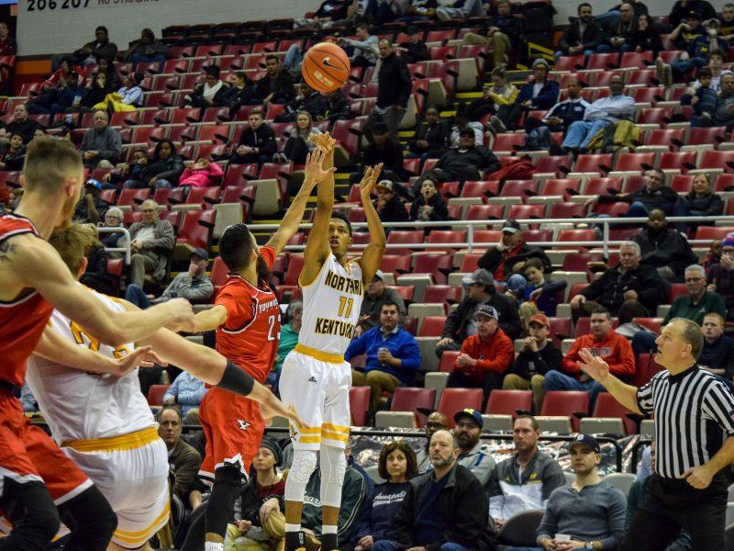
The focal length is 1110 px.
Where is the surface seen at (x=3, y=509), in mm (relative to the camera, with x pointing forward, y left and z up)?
(4058, 1332, -855)

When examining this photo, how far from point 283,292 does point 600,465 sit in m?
5.49

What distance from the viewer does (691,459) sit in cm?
642

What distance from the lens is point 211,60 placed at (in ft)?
76.4

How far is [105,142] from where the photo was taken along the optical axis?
66.1 ft

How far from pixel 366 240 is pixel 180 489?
5943 mm

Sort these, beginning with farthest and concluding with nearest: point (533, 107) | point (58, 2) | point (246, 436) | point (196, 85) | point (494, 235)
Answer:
point (58, 2) > point (196, 85) > point (533, 107) > point (494, 235) > point (246, 436)

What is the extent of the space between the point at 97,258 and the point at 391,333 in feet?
14.4

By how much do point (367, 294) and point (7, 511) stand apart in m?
8.68

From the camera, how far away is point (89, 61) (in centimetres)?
2451

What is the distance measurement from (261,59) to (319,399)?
1621 centimetres

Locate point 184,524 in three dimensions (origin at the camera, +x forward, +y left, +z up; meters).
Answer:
(9.09, 1.49, -2.04)

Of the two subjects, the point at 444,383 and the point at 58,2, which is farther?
the point at 58,2

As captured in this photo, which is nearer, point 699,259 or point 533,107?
point 699,259

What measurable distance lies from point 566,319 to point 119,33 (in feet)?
60.1

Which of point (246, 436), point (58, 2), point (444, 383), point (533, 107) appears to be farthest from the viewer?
point (58, 2)

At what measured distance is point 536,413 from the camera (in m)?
11.0

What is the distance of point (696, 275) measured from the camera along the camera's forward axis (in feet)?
36.4

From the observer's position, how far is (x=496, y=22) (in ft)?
68.4

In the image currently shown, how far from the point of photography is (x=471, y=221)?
13.7m

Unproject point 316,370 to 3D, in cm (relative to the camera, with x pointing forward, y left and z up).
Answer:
(744, 33, -64)

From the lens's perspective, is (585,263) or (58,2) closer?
(585,263)

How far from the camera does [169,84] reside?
2286cm
